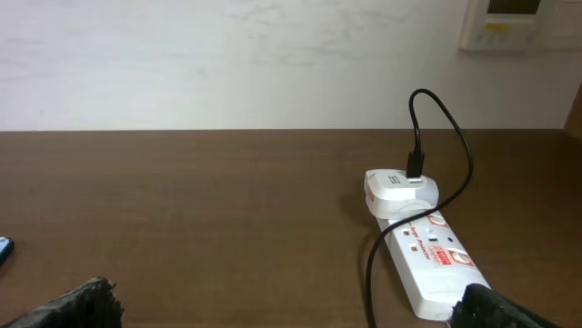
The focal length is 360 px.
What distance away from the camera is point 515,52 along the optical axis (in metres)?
0.597

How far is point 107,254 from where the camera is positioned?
1.153 feet

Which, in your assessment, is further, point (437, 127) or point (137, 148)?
point (437, 127)

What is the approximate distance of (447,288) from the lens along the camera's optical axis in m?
0.291

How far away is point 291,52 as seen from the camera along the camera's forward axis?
1.883 feet

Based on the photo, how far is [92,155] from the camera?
0.533m

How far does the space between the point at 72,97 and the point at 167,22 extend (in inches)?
7.94

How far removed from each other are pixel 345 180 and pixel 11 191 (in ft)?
1.387

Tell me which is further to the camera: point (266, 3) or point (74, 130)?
point (74, 130)

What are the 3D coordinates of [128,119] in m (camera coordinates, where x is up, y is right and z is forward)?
(0.075, -0.274, 0.606)

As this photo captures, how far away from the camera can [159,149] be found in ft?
1.814

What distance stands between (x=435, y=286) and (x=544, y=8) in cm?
50.9

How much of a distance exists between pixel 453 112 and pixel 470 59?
0.094 m

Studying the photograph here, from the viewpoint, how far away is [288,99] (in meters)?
0.610

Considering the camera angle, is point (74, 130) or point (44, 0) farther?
point (74, 130)

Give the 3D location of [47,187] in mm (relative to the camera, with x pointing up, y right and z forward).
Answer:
(-30, -310, 454)

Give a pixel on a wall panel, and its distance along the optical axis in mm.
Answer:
[524, 8], 551 mm

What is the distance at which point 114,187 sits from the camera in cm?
45.8
